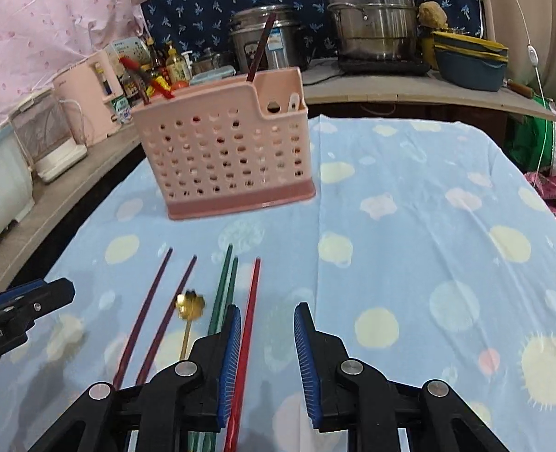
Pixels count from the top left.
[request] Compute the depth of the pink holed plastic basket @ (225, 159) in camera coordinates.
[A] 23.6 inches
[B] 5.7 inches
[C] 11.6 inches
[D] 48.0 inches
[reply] C
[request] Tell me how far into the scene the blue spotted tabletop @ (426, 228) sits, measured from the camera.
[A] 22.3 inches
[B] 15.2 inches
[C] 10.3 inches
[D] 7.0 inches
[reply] C
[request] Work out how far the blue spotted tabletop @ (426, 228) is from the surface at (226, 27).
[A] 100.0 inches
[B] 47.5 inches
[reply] B
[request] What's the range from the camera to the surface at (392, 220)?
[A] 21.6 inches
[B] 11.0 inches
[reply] B
